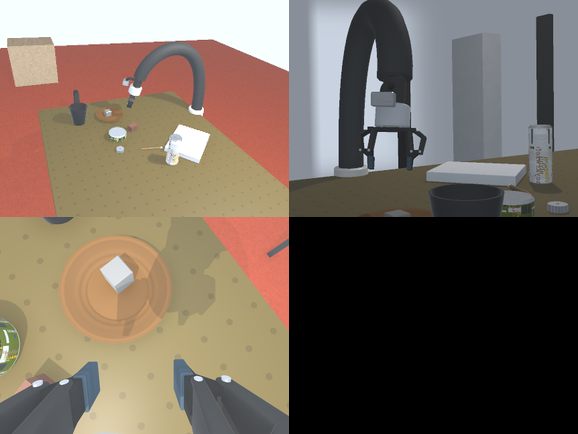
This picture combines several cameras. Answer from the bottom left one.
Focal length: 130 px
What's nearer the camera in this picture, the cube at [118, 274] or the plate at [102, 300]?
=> The cube
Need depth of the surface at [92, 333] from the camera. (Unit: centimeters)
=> About 17.0 cm
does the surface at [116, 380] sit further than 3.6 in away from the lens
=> Yes
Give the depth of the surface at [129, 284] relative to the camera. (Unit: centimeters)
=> About 18.9 cm
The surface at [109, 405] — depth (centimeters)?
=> About 17.5 cm
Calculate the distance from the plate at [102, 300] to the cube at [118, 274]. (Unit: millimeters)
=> About 47 mm
